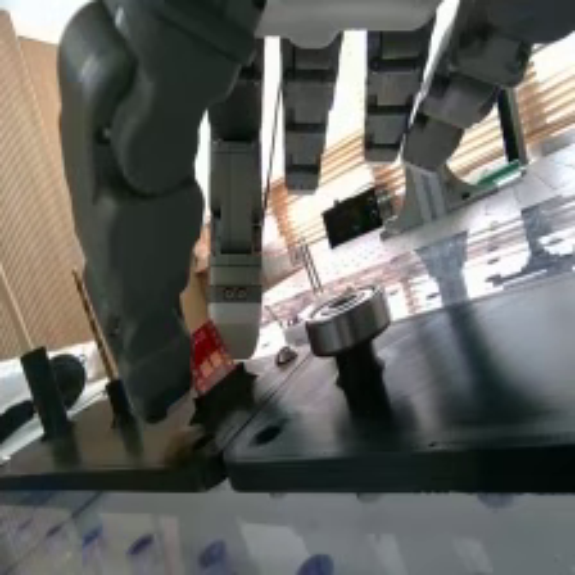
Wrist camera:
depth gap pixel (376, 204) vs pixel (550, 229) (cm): 228.0
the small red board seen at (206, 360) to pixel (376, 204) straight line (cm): 245.2
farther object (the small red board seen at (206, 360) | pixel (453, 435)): small red board seen at (206, 360)
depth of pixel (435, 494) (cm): 6.3
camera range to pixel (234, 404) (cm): 12.4
